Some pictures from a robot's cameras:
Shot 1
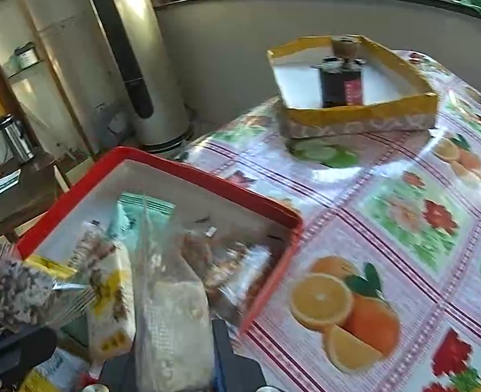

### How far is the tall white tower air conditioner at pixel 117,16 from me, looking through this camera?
~154cm

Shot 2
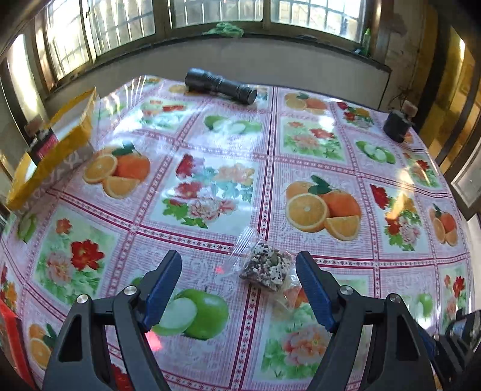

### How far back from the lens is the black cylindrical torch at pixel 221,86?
~28cm

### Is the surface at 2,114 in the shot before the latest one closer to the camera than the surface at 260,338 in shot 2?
no

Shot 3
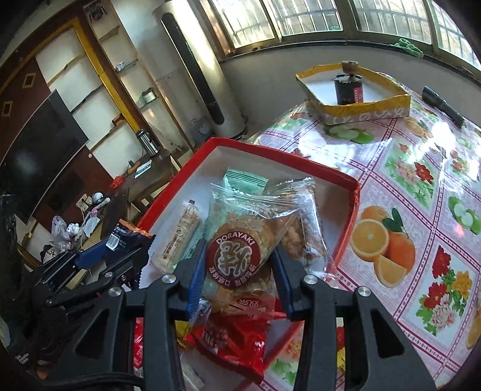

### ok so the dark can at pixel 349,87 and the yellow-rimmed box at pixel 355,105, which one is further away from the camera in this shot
the dark can

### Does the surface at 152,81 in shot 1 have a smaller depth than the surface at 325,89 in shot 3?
no

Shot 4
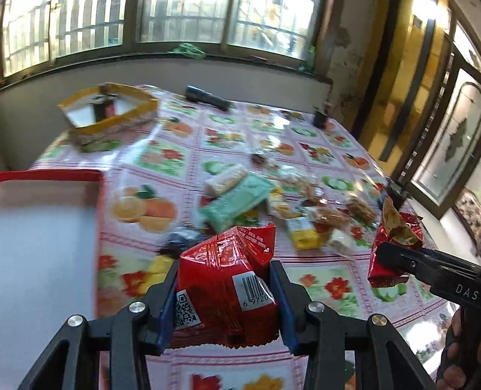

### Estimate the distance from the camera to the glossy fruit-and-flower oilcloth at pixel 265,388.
~14cm

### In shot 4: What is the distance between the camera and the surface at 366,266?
~28cm

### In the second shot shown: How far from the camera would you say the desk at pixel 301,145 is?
~23cm

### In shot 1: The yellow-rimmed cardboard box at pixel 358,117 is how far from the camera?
~33cm

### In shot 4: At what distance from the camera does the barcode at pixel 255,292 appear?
~8cm

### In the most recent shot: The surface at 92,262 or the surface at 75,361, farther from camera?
the surface at 92,262

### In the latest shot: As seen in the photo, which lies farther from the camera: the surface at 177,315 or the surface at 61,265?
the surface at 61,265

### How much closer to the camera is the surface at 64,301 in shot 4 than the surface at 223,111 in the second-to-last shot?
156cm

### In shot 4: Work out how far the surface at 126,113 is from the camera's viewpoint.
~34cm

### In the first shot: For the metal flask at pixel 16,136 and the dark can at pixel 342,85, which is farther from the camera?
the metal flask

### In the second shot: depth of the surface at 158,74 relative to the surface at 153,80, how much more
~49cm

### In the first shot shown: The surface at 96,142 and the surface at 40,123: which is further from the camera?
the surface at 96,142

